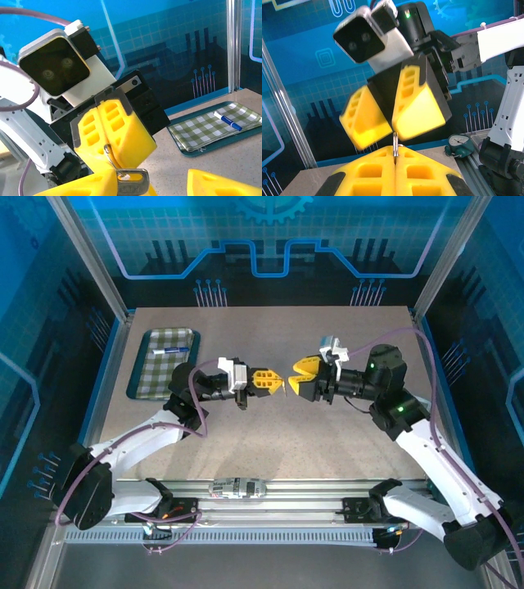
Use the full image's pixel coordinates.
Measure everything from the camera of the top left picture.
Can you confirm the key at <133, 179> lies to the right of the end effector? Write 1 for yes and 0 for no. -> 0
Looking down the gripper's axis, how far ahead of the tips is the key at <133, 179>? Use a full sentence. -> For the fingertips to be even with the key at <133, 179>, the arm must advance 0.4 inches.
